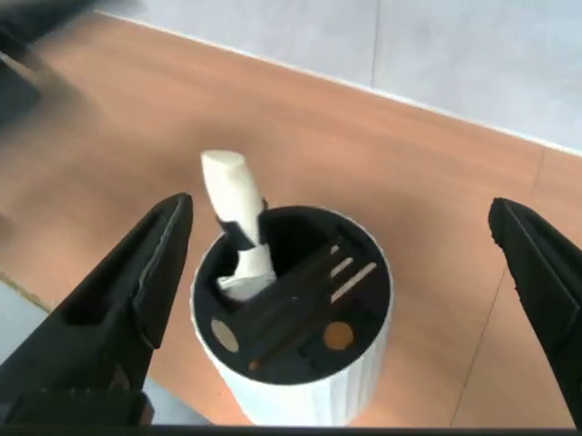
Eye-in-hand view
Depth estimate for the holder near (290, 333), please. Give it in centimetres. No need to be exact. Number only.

26

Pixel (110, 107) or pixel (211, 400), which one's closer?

pixel (211, 400)

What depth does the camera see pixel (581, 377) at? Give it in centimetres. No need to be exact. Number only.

8

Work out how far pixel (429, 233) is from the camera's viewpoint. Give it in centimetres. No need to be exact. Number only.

52

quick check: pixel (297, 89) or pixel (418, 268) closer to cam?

pixel (418, 268)

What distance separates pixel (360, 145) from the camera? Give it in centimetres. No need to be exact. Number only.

65

